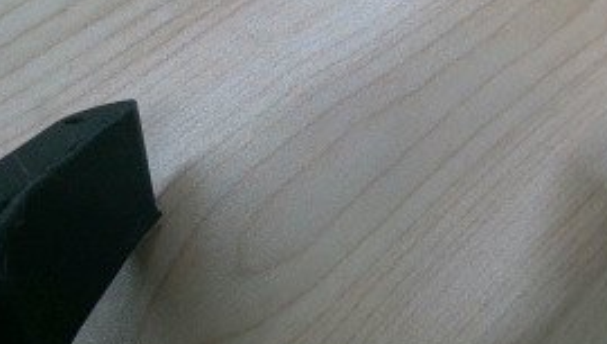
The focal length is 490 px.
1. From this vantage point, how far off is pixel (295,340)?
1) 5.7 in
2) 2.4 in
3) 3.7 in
3
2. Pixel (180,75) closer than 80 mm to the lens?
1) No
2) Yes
1
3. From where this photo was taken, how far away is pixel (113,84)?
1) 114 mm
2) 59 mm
1
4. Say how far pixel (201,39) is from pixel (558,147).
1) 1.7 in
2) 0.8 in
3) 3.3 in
3
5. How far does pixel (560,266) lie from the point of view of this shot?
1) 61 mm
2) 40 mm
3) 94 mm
3
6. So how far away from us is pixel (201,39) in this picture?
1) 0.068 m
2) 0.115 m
2
